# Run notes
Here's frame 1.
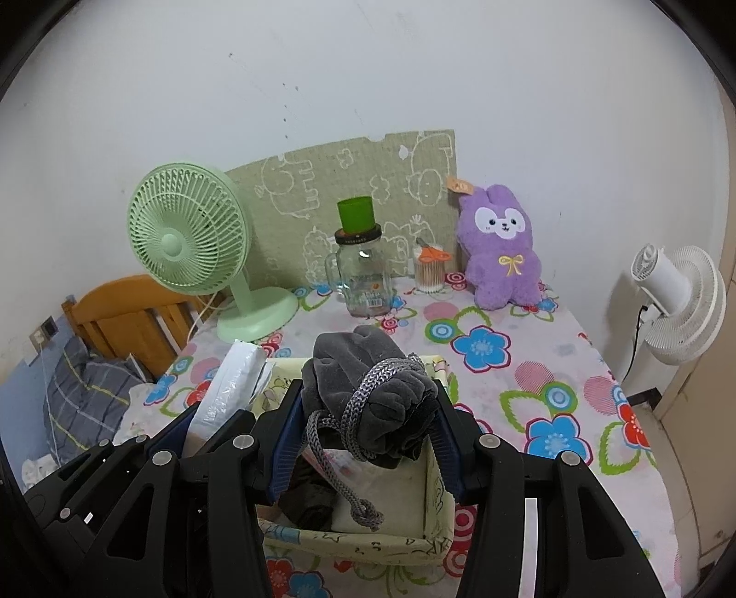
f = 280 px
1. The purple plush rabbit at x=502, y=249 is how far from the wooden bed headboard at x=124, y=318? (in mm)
1041 mm
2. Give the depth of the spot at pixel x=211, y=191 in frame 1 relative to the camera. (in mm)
299 mm
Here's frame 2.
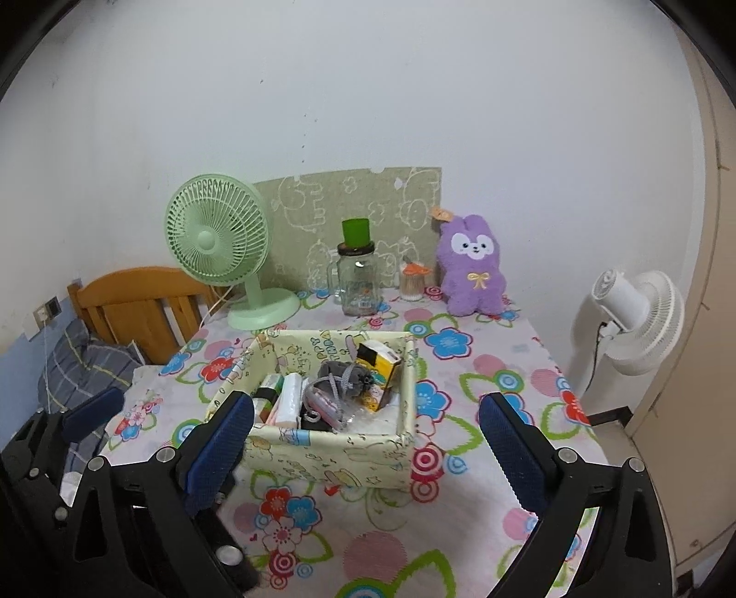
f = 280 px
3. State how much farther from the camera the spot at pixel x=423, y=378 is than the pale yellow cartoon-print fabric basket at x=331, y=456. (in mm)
171 mm
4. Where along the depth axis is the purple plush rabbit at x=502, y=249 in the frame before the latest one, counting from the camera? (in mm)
397 mm
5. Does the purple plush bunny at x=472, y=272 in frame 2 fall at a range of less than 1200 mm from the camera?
yes
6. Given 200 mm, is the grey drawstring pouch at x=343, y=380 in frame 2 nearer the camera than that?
no
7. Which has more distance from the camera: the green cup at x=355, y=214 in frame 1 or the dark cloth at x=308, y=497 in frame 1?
the green cup
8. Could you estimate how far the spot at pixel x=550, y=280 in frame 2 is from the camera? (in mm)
634 mm
